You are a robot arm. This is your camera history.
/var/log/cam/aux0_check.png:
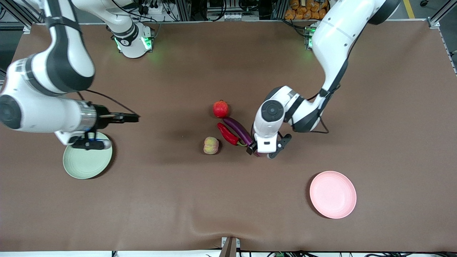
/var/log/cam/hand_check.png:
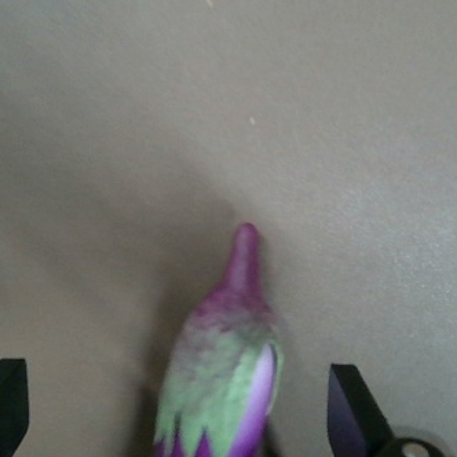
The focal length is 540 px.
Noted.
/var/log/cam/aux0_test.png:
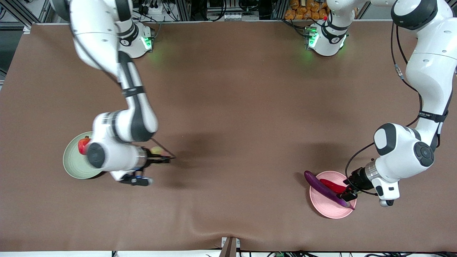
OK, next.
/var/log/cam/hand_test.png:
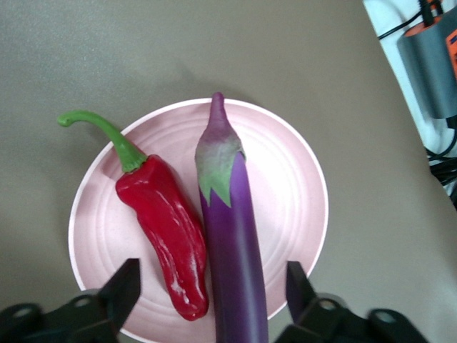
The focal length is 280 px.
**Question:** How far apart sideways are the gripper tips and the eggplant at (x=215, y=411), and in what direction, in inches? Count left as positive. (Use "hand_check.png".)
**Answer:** -0.4

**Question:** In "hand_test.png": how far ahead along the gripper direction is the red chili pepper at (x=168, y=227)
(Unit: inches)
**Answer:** 0.9

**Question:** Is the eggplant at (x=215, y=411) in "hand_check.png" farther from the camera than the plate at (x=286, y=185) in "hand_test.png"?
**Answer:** no

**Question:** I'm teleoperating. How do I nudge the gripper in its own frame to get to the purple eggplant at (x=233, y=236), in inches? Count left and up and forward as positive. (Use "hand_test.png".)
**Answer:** (-0.5, 0.8, 0.9)

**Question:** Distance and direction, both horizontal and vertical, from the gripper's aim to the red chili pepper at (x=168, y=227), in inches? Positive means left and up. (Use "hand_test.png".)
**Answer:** (1.2, 1.0)

